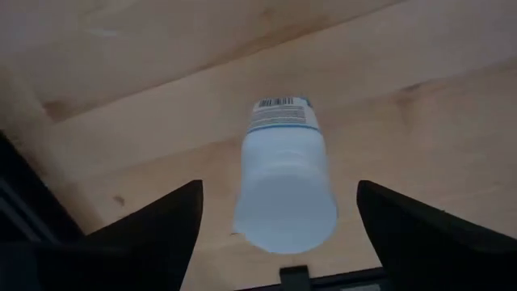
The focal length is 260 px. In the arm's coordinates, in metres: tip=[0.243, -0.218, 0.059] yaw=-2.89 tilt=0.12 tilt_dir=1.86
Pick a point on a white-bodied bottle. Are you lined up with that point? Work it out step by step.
White-bodied bottle: pixel (284, 182)
Spot straight below the gripper: (284, 193)
Error right in the picture ≈ -0.001 m
Error up in the picture ≈ 0.012 m
Picture right, in the arm's axes = (cos(yaw), sin(yaw)) = (cos(-2.89), sin(-2.89)) = (-0.969, -0.249)
Picture up, in the arm's axes = (-sin(yaw), cos(yaw)) = (0.249, -0.969)
Move = error right × picture right + error up × picture up = -0.001 × (-0.969, -0.249) + 0.012 × (0.249, -0.969) = (0.004, -0.011) m
Goal = tip + move = (0.243, -0.218) + (0.004, -0.011) = (0.247, -0.229) m
Length of the move = √(0.004² + (-0.011)²) = 0.012 m
Lined up (within 0.02 m)? 0.012 < 0.02, so yes
